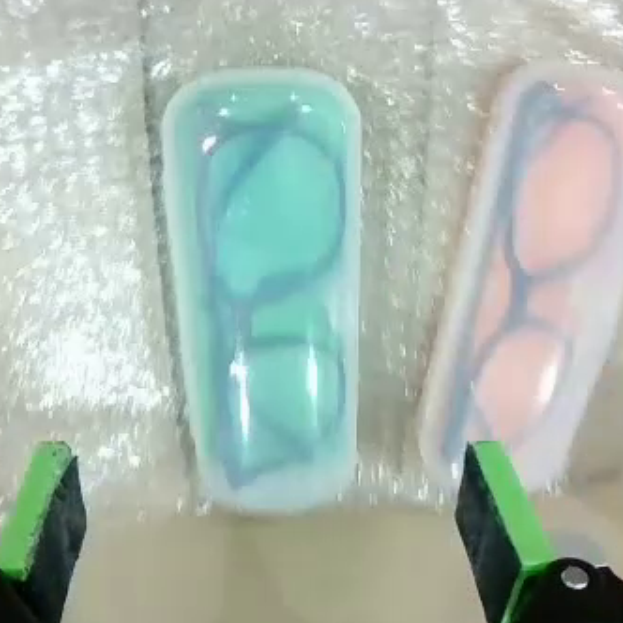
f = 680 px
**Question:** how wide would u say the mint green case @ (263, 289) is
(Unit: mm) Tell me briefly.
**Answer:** Probably around 63 millimetres.

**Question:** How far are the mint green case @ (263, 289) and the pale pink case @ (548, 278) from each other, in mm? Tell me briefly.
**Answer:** Just about 96 millimetres.

